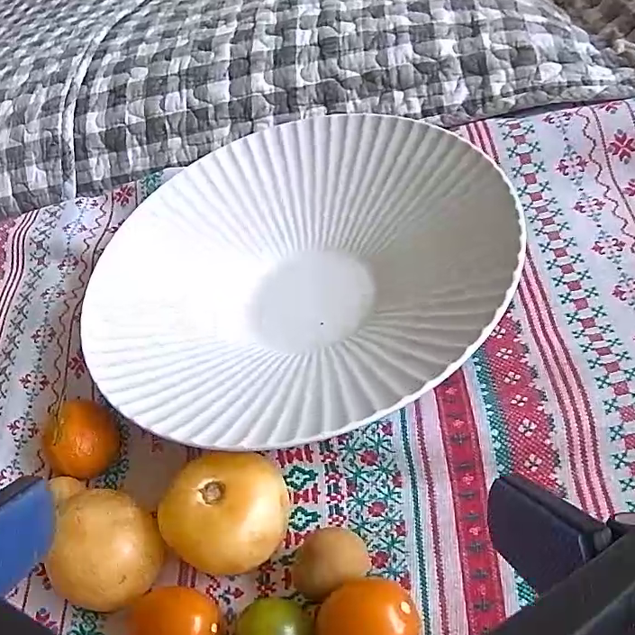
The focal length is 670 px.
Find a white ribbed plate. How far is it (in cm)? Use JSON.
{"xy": [303, 289], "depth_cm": 34.1}
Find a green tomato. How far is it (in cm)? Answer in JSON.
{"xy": [274, 630], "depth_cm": 21.4}
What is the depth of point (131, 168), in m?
0.446
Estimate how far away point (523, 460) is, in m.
0.245
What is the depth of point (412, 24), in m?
0.397
